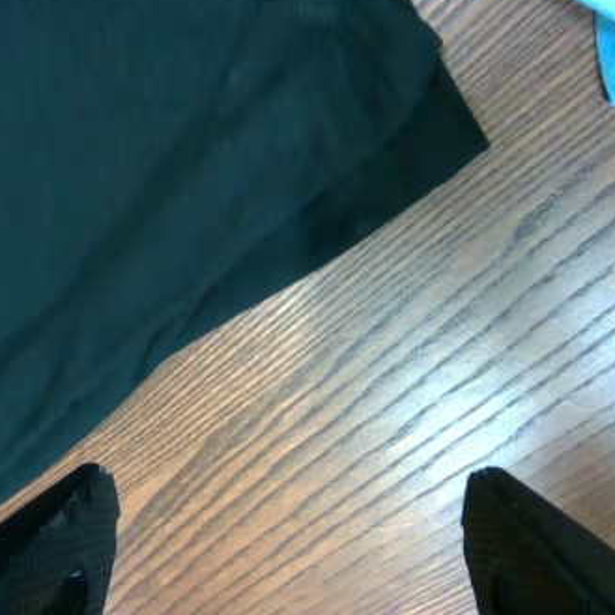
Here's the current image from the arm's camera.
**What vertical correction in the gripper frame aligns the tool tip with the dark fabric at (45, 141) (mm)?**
Go 26 mm up.

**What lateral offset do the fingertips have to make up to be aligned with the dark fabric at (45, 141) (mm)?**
Approximately 87 mm left.

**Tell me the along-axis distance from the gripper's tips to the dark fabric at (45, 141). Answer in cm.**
Estimated 14.2 cm.

